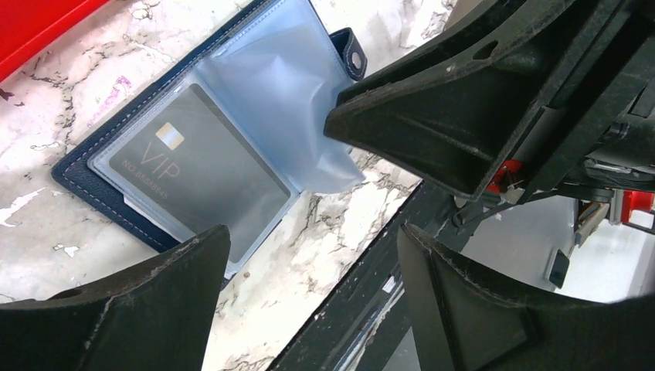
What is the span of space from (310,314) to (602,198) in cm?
28.3

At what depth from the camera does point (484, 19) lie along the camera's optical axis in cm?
14.4

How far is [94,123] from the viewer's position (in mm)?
143

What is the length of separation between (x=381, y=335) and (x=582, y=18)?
0.287 metres

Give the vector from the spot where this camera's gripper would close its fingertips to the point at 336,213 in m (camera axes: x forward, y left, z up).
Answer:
(0.102, -0.011, 0.001)

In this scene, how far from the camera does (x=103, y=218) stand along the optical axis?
15.1 cm

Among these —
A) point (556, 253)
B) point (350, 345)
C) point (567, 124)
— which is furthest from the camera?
point (556, 253)

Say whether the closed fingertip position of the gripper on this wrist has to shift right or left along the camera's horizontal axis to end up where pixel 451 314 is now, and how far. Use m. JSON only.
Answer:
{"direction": "right", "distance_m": 0.039}

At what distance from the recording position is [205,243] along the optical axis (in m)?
0.117

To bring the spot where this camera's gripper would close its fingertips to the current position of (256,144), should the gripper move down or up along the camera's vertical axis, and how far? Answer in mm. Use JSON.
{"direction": "up", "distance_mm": 44}

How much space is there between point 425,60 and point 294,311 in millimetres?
185

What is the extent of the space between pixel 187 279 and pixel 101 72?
0.102 m

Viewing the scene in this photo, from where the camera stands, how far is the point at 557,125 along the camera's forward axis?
0.128 m

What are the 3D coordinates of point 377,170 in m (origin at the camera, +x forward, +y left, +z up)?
(0.274, -0.038, 0.015)

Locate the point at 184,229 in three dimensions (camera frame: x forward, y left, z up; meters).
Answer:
(0.167, 0.073, -0.020)

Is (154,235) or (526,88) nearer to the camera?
(526,88)

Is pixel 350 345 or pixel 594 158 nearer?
pixel 594 158

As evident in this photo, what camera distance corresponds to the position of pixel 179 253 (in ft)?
0.344

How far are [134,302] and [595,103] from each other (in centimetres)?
14.9

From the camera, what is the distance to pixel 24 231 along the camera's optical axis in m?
0.133

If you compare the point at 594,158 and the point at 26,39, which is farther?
the point at 594,158

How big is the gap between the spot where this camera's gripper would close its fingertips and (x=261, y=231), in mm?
61

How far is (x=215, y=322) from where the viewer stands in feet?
0.653

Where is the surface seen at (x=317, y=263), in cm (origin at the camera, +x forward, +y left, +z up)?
(24.7, 1.0, -5.4)

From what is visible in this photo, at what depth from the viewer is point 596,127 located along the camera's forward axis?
0.118m

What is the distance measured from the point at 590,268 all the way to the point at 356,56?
2640 mm

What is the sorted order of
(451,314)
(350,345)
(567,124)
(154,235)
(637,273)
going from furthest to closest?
(637,273) > (350,345) > (154,235) > (567,124) > (451,314)
